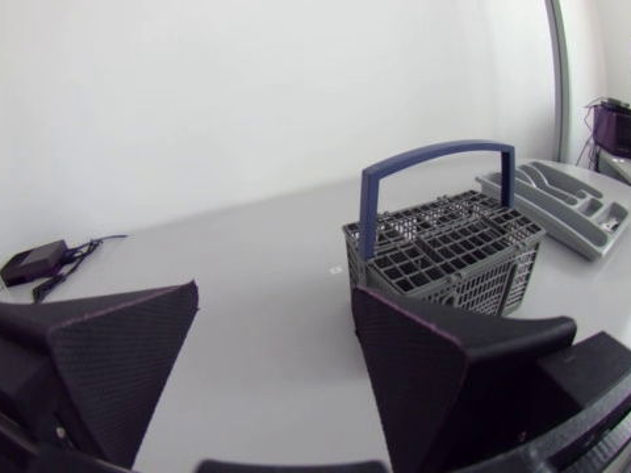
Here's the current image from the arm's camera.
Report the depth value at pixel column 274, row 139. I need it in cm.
roughly 73.8cm
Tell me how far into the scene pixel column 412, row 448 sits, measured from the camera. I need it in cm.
roughly 5.8cm
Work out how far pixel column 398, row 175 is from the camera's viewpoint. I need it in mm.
roughly 844mm
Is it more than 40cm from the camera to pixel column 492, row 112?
yes
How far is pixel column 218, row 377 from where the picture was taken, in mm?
roughly 319mm
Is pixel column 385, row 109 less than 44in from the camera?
yes
